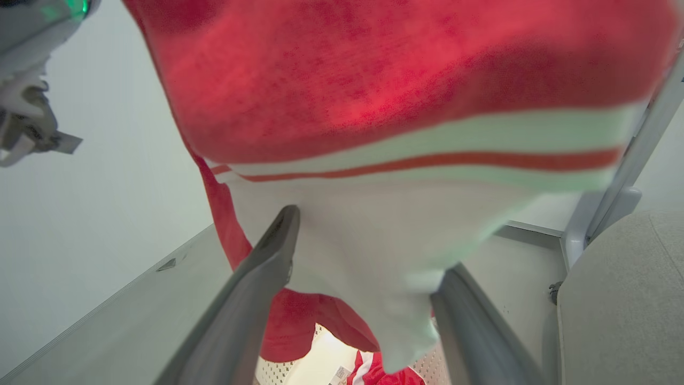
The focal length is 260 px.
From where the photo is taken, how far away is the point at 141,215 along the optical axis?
0.619m

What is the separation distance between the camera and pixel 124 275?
61.8 cm

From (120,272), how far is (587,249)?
3.197 feet

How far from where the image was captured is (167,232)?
0.677m

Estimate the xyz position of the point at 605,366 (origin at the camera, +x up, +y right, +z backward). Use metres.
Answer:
(-0.197, 0.299, -0.277)

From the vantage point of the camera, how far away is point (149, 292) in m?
0.700

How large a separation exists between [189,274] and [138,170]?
32.5 cm

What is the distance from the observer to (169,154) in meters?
0.639

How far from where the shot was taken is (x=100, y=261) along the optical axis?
57.6 cm

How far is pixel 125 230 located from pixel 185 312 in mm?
245

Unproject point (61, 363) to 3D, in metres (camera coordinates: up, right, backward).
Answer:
(-0.382, -0.630, -0.542)

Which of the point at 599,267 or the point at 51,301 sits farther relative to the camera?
the point at 51,301

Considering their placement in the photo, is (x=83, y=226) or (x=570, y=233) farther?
(x=570, y=233)

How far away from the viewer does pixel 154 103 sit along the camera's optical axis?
583mm

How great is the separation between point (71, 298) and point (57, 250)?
0.401 ft

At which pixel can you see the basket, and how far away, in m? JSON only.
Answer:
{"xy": [315, 369], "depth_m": 0.501}

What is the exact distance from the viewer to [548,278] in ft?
2.096

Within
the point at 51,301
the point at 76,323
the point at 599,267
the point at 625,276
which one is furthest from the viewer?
the point at 76,323
